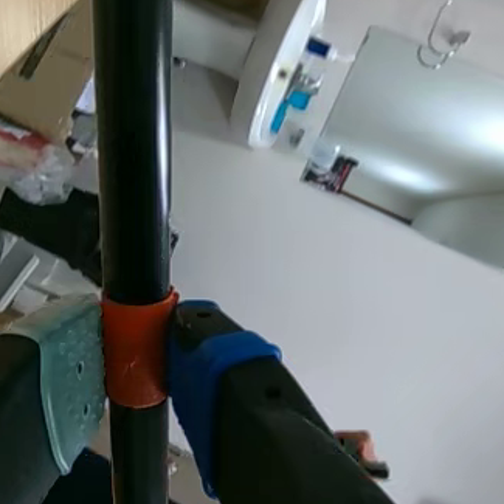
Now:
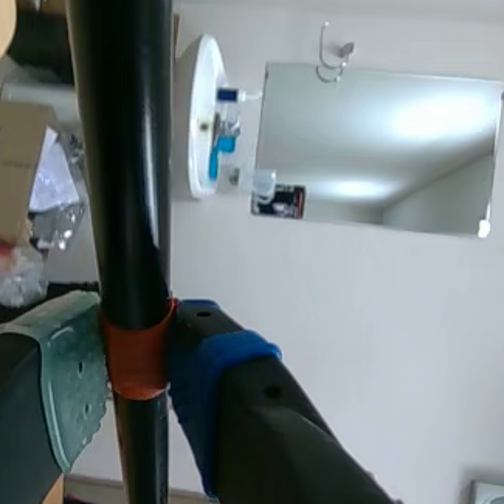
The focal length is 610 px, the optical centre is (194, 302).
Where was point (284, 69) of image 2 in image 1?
[386, 38]
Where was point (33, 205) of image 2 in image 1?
[80, 104]
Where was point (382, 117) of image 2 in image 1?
[466, 117]
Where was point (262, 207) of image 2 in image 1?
[312, 175]
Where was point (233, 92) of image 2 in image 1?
[325, 46]
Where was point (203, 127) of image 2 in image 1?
[282, 75]
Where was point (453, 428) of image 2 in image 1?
[427, 455]
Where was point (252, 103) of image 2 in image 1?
[340, 64]
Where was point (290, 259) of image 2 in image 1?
[324, 240]
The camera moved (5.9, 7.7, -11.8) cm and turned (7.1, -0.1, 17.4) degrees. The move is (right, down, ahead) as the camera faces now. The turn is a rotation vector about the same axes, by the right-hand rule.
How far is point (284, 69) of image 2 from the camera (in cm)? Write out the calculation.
Same point in image 1: (386, 38)
Lens distortion: small
With the camera's turn undone = (386, 38) rotated by (-7.1, 0.1, -17.4) degrees = (305, 80)
Disparity in x = 305 - 284 = 21 px
Pixels from centre = 305 - 194 = 111 px
Depth = (focal length * move right - pixels from centre * move ahead) / disparity = (610 * 5.9 - 111 * (-11.8)) / 21 = (3599 - (-1309.8)) / 21 = 4908.8 / 21 = 233.8 cm
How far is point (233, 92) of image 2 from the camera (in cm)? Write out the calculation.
Same point in image 1: (325, 46)
Lens distortion: small
With the camera's turn undone = (325, 46) rotated by (-7.1, 0.1, -17.4) degrees = (252, 104)
Disparity in x = 252 - 233 = 19 px
Pixels from centre = 252 - 194 = 58 px
Depth = (focal length * move right - pixels from centre * move ahead) / disparity = (610 * 5.9 - 58 * (-11.8)) / 19 = (3599 - (-684.4)) / 19 = 4283.4 / 19 = 225.4 cm
